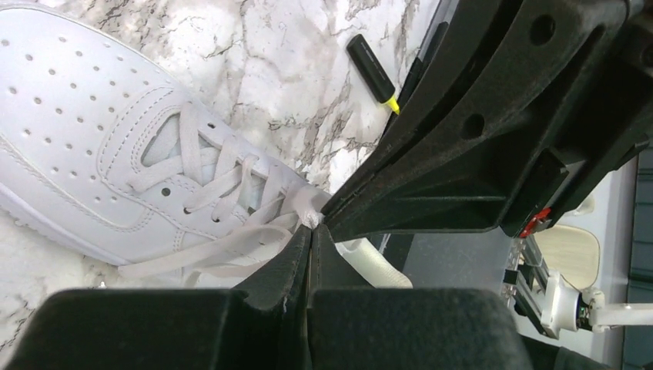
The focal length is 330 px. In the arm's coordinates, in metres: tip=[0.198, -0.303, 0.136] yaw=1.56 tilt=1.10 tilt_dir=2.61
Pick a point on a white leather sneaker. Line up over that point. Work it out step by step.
White leather sneaker: at (135, 180)
Spot straight below the gripper: (280, 227)
Error right in the picture ≈ -0.058 m
Error up in the picture ≈ 0.022 m
Picture right, in the arm's axes = (cos(yaw), sin(yaw)) = (cos(1.56), sin(1.56)) = (0.011, 1.000)
Picture up, in the arm's axes = (-sin(yaw), cos(yaw)) = (-1.000, 0.011)
Move = error right * picture right + error up * picture up = -0.058 * (0.011, 1.000) + 0.022 * (-1.000, 0.011) = (-0.023, -0.058) m
New position = tip + move = (0.198, -0.303) + (-0.023, -0.058) = (0.175, -0.361) m
Length of the move = sqrt((-0.023)^2 + (-0.058)^2) = 0.062 m
Lined up to begin with (within 0.02 m)? 0.062 >= 0.02, so no
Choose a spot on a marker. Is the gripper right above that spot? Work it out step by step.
Marker: at (363, 58)
Spot straight below the gripper: (280, 227)
Error right in the picture ≈ 0.166 m
Error up in the picture ≈ 0.157 m
Picture right, in the arm's axes = (cos(yaw), sin(yaw)) = (cos(1.56), sin(1.56)) = (0.011, 1.000)
Picture up, in the arm's axes = (-sin(yaw), cos(yaw)) = (-1.000, 0.011)
Move = error right * picture right + error up * picture up = 0.166 * (0.011, 1.000) + 0.157 * (-1.000, 0.011) = (-0.155, 0.168) m
New position = tip + move = (0.198, -0.303) + (-0.155, 0.168) = (0.043, -0.135) m
Length of the move = sqrt((-0.155)^2 + 0.168^2) = 0.229 m
Lined up (within 0.02 m)? 0.229 >= 0.02, so no
